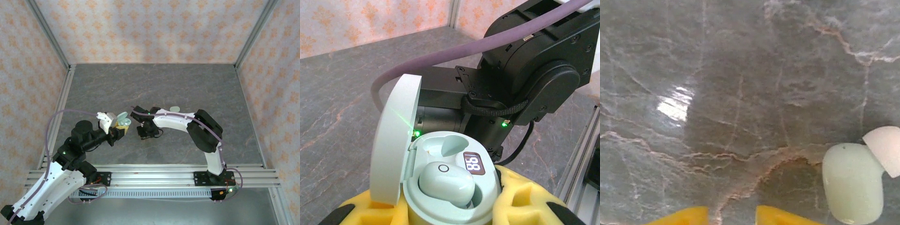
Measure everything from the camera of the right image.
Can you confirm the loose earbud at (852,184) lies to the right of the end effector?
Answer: Yep.
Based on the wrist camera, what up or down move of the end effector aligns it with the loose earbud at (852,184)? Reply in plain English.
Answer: 0.019 m up in the wrist view.
